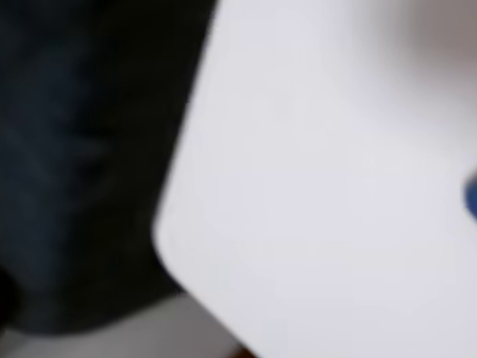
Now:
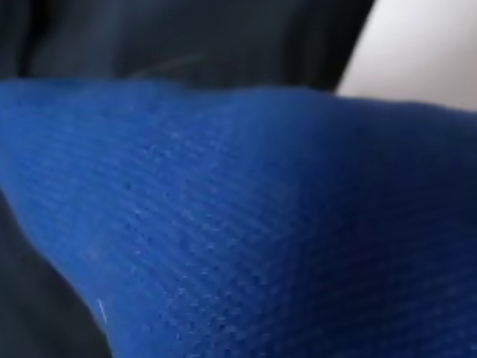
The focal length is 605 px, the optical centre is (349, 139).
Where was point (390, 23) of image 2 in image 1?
out of view
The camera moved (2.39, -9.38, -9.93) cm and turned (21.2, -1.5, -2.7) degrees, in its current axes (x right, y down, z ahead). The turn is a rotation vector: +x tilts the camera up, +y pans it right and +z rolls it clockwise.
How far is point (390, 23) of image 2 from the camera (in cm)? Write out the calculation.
Same point in image 1: out of view, so can't triangulate
Estimated depth: about 32.2 cm
